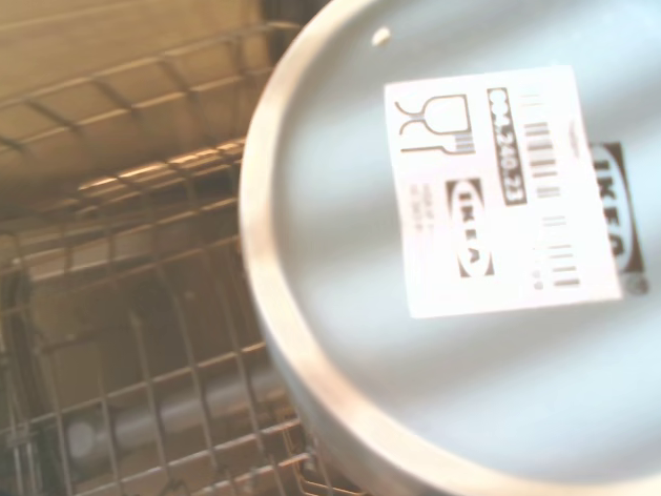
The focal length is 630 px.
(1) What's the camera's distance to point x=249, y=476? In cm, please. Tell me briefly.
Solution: About 44.8 centimetres from the camera.
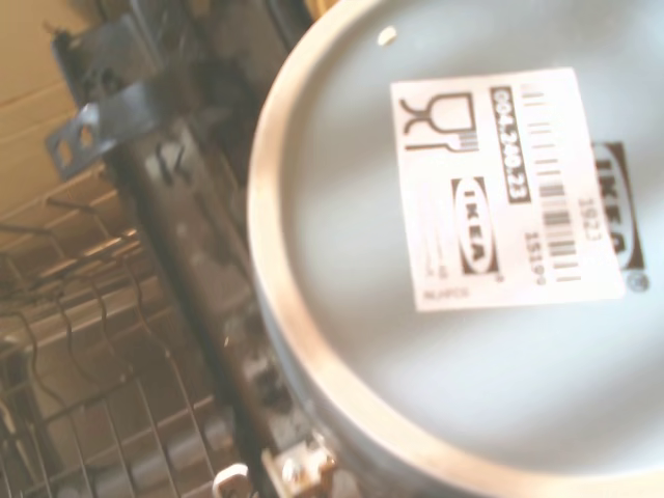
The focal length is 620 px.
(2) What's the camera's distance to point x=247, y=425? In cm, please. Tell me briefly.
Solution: About 28.5 centimetres from the camera.
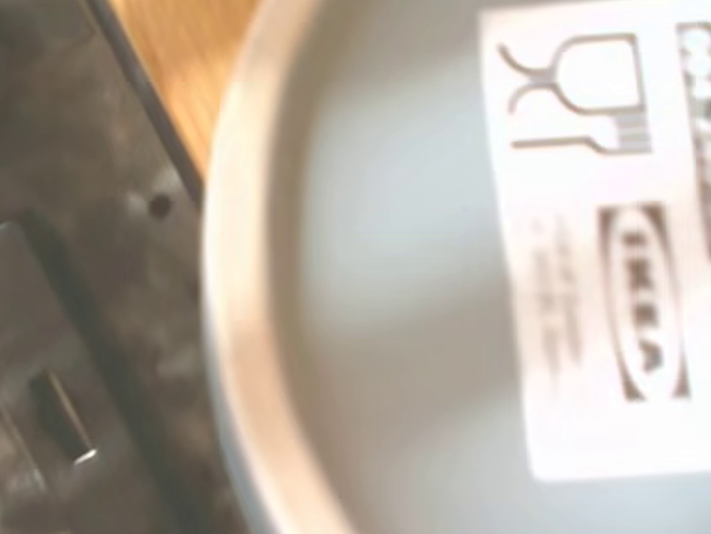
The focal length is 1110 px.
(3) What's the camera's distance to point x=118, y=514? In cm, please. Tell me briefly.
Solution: About 24.6 centimetres from the camera.
